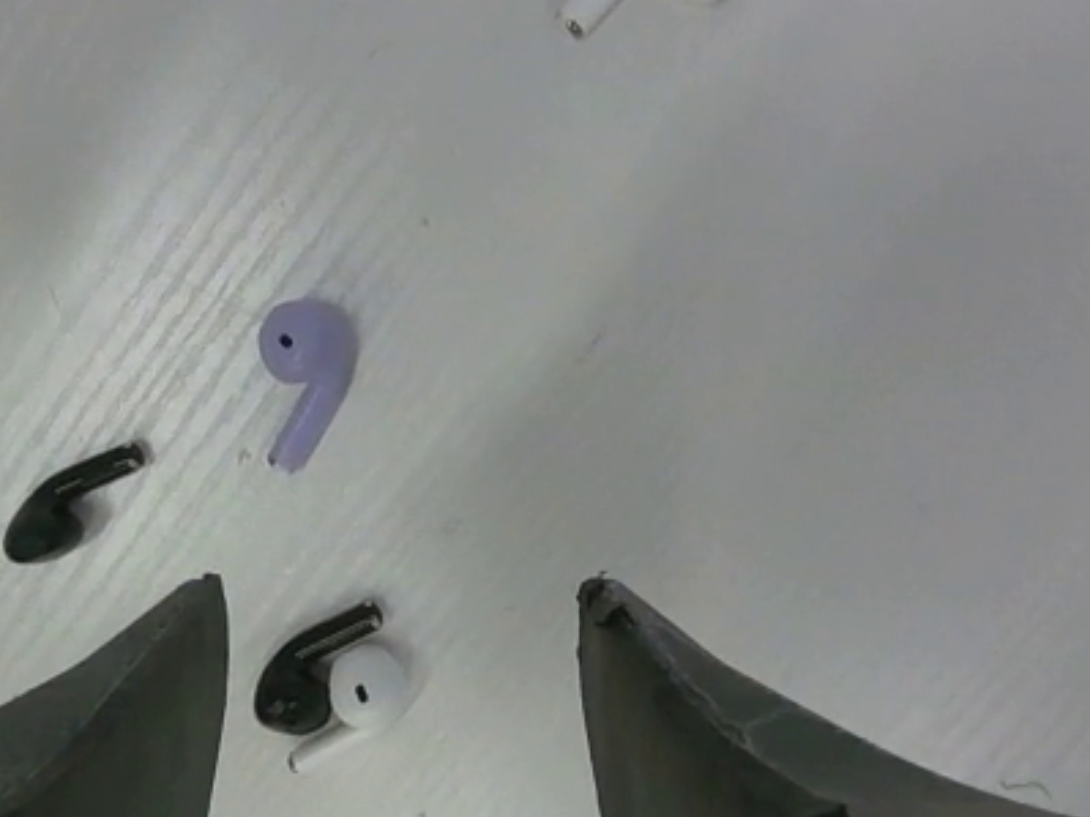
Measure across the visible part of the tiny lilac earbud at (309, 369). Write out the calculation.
Real size ~ 2.8 cm
Edge pixels: (304, 299), (316, 446)
Apparent size = sqrt((316 - 304)**2 + (446 - 299)**2) = 147 px
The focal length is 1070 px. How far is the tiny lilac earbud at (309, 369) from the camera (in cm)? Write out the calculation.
Distance from the camera = focal length * real size / apparent size = 1070 * 2.8 / 147 = 20.4 cm
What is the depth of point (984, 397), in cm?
19.5
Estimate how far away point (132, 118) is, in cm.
20.1
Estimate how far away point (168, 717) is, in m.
0.112
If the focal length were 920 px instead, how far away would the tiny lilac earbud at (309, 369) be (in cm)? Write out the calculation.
Distance from the camera = focal length * real size / apparent size = 920 * 2.8 / 147 = 17.5 cm
